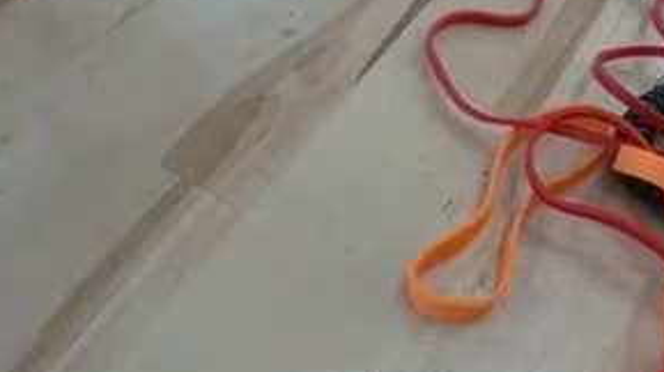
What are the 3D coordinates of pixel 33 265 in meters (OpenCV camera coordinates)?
(-0.059, 0.017, 0.162)

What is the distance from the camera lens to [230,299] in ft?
0.527

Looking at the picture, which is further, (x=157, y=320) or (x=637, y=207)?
(x=637, y=207)

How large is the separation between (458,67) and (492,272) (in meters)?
0.065

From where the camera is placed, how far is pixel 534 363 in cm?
15.7

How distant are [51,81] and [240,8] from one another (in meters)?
0.051

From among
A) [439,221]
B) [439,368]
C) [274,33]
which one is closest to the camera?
[439,368]

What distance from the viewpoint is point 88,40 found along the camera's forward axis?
20.0 cm

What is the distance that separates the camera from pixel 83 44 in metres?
0.199

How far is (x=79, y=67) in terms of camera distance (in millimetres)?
194

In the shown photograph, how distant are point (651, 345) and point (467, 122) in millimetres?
74

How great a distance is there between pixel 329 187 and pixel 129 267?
0.048 m

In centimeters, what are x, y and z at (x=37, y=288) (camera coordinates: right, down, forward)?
(-5.8, 2.1, 15.9)

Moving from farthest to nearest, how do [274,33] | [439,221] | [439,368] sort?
[274,33] → [439,221] → [439,368]

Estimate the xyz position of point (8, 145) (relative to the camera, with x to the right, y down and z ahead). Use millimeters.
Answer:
(-69, -8, 179)

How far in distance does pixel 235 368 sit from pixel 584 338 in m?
0.077

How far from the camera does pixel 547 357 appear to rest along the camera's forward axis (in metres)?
0.158

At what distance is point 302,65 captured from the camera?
202 millimetres

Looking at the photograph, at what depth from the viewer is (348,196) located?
0.586ft

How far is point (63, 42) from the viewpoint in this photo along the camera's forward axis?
198mm

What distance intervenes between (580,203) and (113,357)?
114 mm

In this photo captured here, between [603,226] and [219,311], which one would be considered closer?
[219,311]
